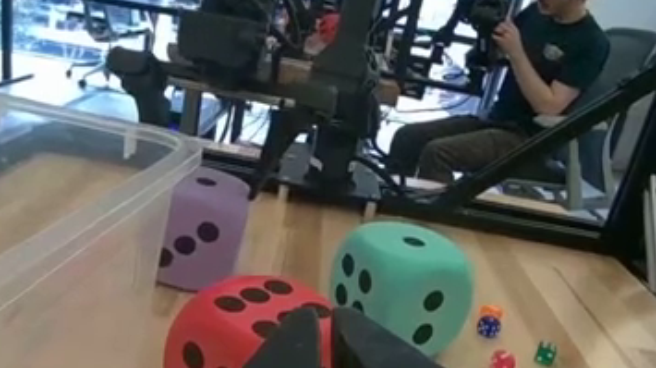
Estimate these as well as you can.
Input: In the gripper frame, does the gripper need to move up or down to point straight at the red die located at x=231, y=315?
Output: Down
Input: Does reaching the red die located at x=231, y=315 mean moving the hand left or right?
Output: Left
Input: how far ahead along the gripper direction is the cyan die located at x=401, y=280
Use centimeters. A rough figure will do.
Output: 28 cm
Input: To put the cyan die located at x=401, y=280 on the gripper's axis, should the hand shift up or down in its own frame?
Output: Down
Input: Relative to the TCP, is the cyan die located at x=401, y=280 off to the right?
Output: Yes
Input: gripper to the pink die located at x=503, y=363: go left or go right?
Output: Right
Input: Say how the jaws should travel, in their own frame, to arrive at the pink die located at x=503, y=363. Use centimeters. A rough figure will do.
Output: Right 16 cm; down 19 cm; forward 29 cm
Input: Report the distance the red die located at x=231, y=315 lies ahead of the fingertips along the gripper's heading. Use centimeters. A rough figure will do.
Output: 18 cm
